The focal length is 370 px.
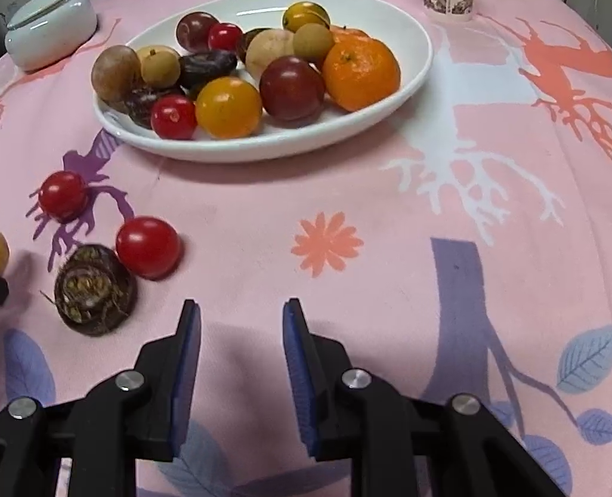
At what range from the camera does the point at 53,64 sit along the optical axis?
351 mm

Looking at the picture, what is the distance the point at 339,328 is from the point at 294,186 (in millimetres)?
82

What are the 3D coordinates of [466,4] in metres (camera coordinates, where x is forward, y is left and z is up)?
(0.284, -0.174, 0.235)

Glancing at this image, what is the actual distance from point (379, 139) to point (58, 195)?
0.196m

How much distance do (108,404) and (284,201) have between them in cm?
13.9

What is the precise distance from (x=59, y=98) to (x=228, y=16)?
0.190m

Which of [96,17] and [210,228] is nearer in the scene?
[210,228]

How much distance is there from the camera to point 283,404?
13.4cm

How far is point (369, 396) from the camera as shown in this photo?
0.236 feet

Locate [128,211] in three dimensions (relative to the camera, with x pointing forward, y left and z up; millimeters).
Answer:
(191, 101, 20)

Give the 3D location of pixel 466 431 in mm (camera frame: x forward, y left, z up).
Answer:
(62, -33, -36)

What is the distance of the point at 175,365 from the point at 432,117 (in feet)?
0.688

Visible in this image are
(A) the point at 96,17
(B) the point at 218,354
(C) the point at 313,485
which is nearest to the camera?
(C) the point at 313,485

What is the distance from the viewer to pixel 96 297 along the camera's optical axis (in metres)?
0.143

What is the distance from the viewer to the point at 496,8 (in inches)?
12.60

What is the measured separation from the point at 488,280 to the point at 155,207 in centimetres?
17.7

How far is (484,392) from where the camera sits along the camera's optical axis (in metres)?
0.129

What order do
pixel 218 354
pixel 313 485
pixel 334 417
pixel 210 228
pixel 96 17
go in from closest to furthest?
pixel 334 417, pixel 313 485, pixel 218 354, pixel 210 228, pixel 96 17

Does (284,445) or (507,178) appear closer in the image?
(284,445)

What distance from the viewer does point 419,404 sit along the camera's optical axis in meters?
0.076

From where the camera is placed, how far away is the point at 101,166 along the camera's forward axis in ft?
0.711

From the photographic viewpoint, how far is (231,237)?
0.179 m

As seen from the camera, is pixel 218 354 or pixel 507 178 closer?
pixel 218 354
